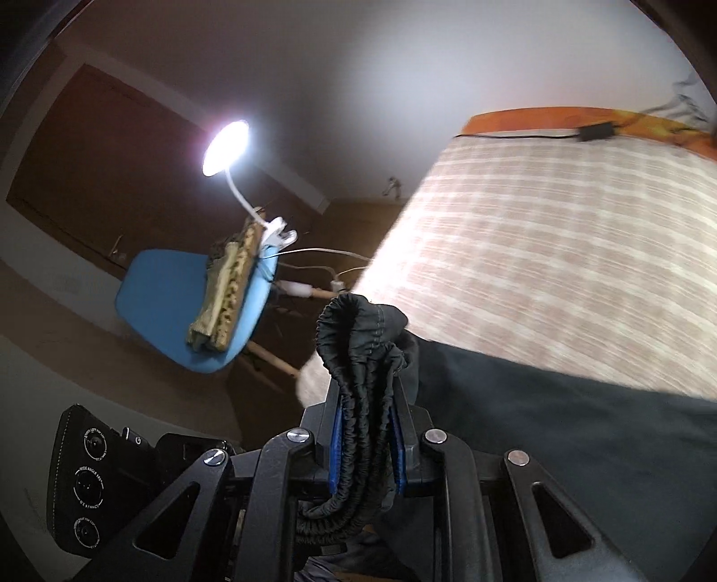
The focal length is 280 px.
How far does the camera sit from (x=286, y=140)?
994 millimetres

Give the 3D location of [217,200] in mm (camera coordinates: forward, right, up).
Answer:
(1282, -791, 586)

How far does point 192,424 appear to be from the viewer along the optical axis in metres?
1.04

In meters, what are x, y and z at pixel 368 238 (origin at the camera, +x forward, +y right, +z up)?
(1.047, 0.026, 0.269)

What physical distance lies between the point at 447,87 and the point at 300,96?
0.49 metres

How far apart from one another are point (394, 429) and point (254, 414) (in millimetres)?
1294

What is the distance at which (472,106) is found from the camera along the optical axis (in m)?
0.41

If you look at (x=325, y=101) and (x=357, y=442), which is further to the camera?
(x=325, y=101)

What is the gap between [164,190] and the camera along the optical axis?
1097 millimetres

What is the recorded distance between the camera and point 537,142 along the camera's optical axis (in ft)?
0.94

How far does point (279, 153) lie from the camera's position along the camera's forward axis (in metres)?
1.17

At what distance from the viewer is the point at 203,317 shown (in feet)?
1.99

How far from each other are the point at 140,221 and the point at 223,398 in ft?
3.56

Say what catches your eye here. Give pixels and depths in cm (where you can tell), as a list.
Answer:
- pants (560, 430)
- bed (560, 251): 22.0 cm
- blue chair (179, 314): 72.7 cm
- clip lamp (226, 148): 36.4 cm

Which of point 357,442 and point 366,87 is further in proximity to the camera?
point 366,87

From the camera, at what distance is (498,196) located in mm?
305

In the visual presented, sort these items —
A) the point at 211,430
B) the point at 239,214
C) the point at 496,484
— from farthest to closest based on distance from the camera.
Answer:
the point at 239,214
the point at 211,430
the point at 496,484

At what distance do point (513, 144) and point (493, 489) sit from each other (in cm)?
44.2
